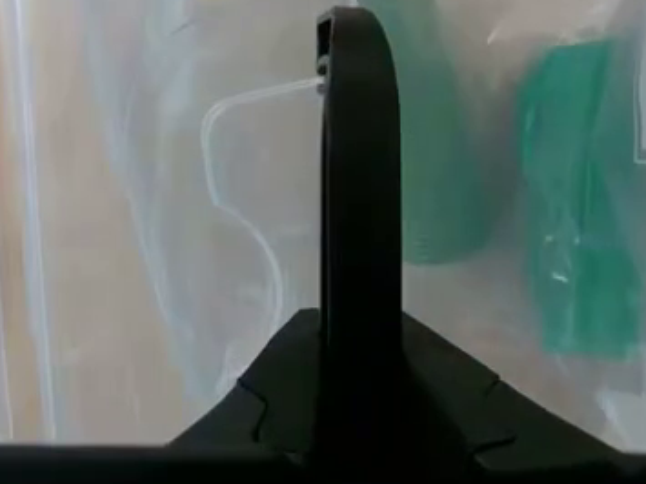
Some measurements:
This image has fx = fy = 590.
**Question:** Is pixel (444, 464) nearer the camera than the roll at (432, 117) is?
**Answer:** yes

